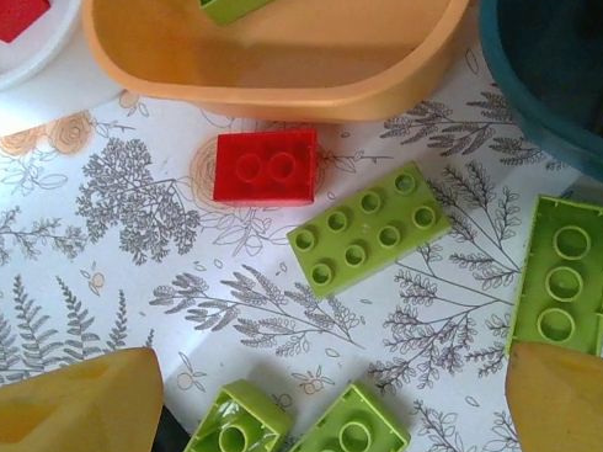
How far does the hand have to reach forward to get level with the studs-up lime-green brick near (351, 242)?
0.103 m
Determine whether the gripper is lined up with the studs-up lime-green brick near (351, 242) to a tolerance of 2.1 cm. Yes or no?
no
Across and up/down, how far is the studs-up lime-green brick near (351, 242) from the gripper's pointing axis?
right: 0.009 m and down: 0.034 m
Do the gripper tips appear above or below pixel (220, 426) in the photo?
above
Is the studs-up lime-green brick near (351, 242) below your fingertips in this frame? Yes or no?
no
